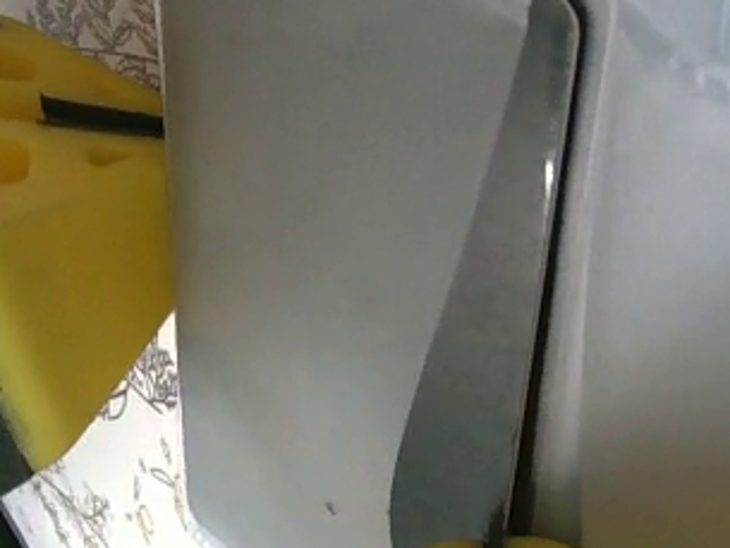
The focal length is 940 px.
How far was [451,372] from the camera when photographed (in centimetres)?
8.6

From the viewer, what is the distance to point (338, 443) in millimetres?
104

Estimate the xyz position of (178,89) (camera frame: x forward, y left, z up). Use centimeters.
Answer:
(11.0, 2.1, 2.1)

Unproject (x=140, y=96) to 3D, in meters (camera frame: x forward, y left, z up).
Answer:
(0.129, 0.030, 0.024)

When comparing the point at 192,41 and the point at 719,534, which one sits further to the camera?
the point at 192,41

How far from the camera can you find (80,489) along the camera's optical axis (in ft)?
0.754

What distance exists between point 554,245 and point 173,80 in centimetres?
5.6

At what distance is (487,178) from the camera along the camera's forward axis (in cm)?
7.7

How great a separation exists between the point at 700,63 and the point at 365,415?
5.2 cm

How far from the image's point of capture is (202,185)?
0.112 metres

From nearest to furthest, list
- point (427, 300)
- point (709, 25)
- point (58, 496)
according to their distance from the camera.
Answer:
point (709, 25), point (427, 300), point (58, 496)

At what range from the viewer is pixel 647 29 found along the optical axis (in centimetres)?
6.4

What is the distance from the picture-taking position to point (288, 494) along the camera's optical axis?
116 millimetres

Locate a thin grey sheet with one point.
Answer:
(508, 276)

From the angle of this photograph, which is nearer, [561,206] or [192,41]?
[561,206]

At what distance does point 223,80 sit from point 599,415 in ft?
0.180

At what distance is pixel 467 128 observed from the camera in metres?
0.077

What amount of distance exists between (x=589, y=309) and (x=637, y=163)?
0.043ft
